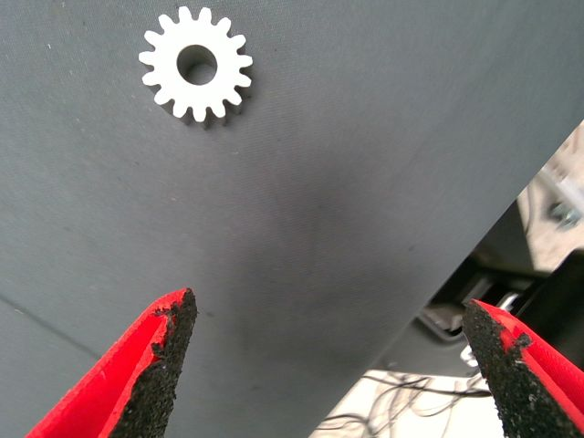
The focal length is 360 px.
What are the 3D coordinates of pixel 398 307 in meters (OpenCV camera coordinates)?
(0.054, 0.046, 0.190)

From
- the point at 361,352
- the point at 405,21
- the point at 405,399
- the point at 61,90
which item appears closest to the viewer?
the point at 61,90

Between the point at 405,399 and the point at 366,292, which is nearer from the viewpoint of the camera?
the point at 366,292

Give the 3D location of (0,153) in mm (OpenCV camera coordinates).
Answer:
(-126, -29, 148)

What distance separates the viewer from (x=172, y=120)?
0.515 feet

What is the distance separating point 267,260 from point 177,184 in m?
0.055

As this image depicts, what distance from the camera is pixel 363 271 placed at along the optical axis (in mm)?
183

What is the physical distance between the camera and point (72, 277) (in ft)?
0.522

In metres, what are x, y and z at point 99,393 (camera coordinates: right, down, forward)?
(-0.035, 0.031, 0.063)

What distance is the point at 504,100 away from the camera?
184mm

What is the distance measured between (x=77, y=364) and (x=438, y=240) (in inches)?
7.45

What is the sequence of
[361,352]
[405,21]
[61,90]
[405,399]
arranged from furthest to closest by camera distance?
1. [405,399]
2. [361,352]
3. [405,21]
4. [61,90]

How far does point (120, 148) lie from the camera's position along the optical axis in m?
0.155

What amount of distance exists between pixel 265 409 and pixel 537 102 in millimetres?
217

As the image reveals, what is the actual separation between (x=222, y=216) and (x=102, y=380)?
10.7cm

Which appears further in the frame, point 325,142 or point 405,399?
point 405,399

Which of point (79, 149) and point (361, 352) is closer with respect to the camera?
point (79, 149)

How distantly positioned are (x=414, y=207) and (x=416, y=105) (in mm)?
51

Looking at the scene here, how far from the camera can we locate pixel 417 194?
0.601ft

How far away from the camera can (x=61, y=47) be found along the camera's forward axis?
14.6cm

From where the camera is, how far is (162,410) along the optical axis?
0.077 m

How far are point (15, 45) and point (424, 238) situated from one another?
0.668 ft

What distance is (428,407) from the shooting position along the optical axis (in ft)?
4.179
